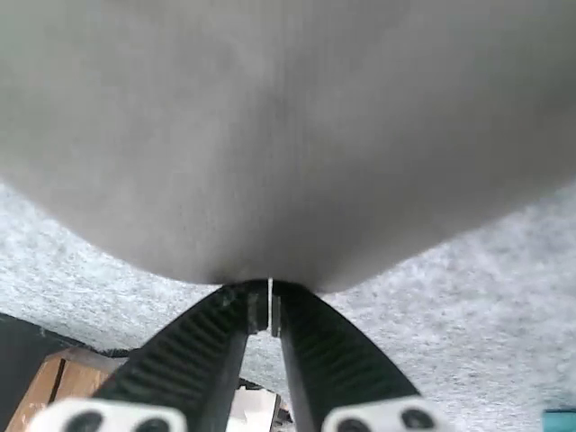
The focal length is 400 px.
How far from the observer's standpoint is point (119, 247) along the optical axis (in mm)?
148

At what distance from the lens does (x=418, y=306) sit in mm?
158

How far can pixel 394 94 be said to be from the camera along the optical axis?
9.2 cm

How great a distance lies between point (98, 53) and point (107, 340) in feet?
0.62

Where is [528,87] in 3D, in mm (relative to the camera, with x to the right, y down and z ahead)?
(49, -27, 86)

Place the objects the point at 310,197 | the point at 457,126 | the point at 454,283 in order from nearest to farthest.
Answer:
1. the point at 457,126
2. the point at 310,197
3. the point at 454,283

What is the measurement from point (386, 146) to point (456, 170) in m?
0.02

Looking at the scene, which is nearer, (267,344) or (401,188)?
(401,188)

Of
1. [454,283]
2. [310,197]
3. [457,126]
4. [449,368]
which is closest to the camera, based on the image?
[457,126]

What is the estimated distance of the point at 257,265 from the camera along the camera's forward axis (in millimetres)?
136

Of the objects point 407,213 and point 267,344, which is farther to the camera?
point 267,344

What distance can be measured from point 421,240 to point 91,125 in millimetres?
99

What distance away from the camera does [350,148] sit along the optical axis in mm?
103

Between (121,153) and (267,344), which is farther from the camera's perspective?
(267,344)

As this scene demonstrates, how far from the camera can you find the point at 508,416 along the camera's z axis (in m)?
0.23

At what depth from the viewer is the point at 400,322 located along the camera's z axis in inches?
6.66

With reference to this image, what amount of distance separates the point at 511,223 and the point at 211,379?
0.297ft

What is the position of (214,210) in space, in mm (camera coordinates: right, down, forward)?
(-26, -2, 126)

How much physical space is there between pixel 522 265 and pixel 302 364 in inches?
3.21

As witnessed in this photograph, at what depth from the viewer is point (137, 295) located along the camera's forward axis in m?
0.19

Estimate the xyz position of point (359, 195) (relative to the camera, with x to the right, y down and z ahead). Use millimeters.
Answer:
(17, -6, 112)

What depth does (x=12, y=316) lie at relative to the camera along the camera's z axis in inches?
9.10

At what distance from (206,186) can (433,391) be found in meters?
0.17
